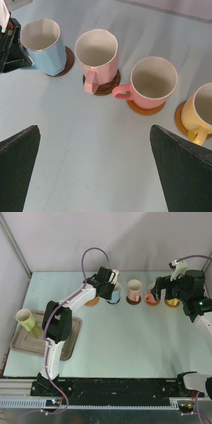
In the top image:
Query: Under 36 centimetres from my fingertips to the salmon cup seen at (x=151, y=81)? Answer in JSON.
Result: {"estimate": true}
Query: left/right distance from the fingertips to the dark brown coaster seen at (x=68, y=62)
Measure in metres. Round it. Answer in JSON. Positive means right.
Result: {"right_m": -0.07}
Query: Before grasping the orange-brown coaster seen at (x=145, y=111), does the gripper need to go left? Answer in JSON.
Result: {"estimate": false}
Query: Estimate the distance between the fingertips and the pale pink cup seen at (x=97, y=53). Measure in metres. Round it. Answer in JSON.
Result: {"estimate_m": 0.28}
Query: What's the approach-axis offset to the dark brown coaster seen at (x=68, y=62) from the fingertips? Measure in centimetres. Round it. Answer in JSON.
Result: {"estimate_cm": 31}
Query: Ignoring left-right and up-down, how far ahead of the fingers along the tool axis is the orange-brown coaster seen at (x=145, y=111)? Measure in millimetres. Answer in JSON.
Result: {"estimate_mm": 177}
